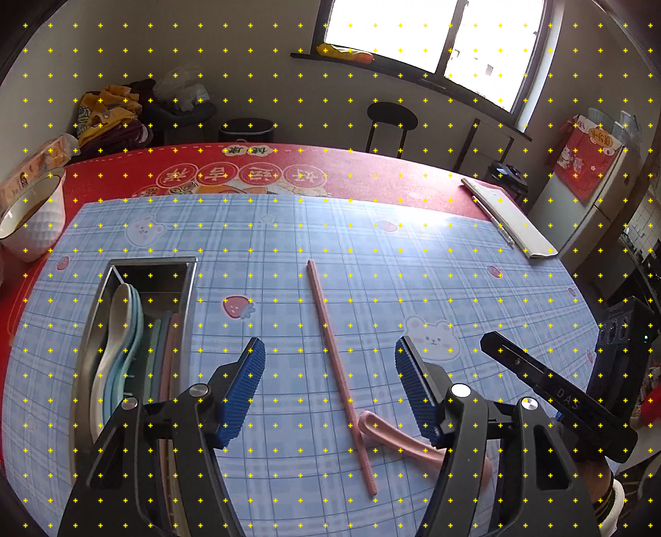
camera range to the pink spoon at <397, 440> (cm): 16.0
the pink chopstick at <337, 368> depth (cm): 19.5
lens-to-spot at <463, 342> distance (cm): 23.6
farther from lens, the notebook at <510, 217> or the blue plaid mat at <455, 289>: notebook
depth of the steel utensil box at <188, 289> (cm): 17.4
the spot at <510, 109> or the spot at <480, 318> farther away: spot at <510, 109>
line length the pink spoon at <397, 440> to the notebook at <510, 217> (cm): 52.8
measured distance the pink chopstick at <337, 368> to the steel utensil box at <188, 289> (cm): 13.2
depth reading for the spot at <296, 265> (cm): 26.4
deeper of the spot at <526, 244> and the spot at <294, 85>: spot at <294, 85>
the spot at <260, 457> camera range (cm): 14.1
